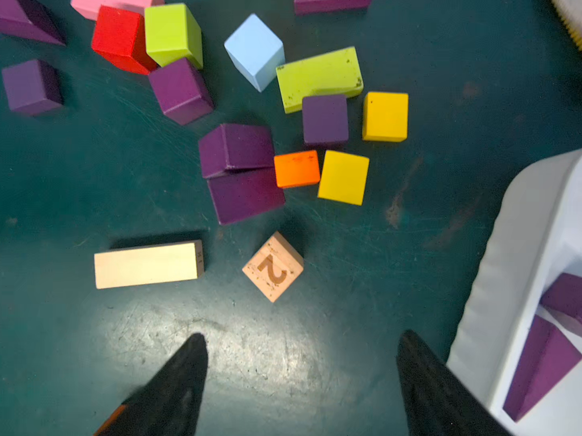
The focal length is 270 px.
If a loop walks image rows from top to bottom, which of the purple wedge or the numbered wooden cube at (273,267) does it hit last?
the purple wedge
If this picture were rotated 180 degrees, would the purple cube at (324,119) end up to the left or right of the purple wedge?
right
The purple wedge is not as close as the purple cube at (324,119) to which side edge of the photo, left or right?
left
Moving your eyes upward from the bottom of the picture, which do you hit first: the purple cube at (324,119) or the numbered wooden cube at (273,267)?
the numbered wooden cube
